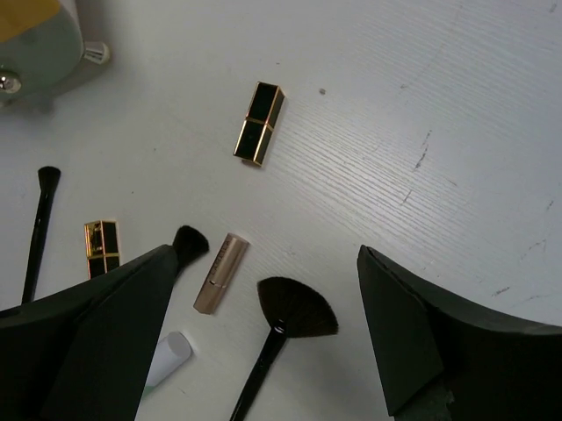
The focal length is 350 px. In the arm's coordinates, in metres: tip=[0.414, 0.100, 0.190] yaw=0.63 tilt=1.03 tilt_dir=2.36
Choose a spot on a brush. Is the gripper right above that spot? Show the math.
Brush: at (49, 174)
Spot straight below the gripper: (321, 255)
Offset right in the image ≈ -0.315 m
Offset up in the image ≈ 0.090 m
Image right, in the arm's axes = (cos(yaw), sin(yaw)) = (cos(0.63), sin(0.63)) = (0.808, 0.589)
Image up, in the arm's axes = (-sin(yaw), cos(yaw)) = (-0.589, 0.808)
Move = offset right × image right + offset up × image up = -0.315 × (0.808, 0.589) + 0.090 × (-0.589, 0.808) = (-0.308, -0.113) m
Target = tip + move = (0.414, 0.100) + (-0.308, -0.113) = (0.106, -0.013) m
Distance to move = √((-0.308)² + (-0.113)²) = 0.328 m
Lined up (within 0.02 m)? 0.328 ≥ 0.02, so no
